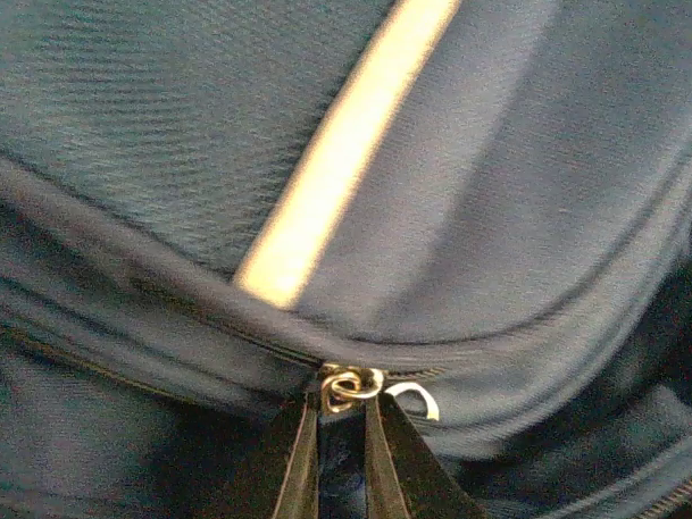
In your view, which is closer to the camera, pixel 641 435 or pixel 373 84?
pixel 373 84

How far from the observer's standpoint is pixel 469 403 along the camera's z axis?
10.5 centimetres

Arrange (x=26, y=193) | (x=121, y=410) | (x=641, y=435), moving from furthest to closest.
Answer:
(x=641, y=435) → (x=121, y=410) → (x=26, y=193)

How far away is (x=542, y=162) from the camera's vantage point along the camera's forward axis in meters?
0.100

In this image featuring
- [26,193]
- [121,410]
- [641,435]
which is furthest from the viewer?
[641,435]

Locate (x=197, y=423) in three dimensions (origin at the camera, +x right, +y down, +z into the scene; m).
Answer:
(-0.034, 0.037, 0.099)

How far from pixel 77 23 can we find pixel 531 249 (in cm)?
9.9

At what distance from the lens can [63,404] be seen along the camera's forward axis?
93 mm

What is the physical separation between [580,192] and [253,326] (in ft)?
0.258

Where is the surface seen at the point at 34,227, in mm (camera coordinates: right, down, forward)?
(-56, -6, 78)

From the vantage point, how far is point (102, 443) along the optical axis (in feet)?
0.307

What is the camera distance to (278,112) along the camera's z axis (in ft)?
0.282

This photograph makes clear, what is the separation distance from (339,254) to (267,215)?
0.60 inches

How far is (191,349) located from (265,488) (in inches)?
1.54

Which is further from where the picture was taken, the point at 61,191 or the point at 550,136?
the point at 550,136

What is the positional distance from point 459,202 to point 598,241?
36mm

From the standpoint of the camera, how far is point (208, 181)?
3.18 inches

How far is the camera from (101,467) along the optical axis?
0.305ft

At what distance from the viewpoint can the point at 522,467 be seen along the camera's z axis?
0.393ft

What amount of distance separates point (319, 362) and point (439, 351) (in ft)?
0.079

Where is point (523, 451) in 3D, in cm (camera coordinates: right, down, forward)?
(4.9, 5.3, 12.2)

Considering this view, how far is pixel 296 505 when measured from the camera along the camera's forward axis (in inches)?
2.43
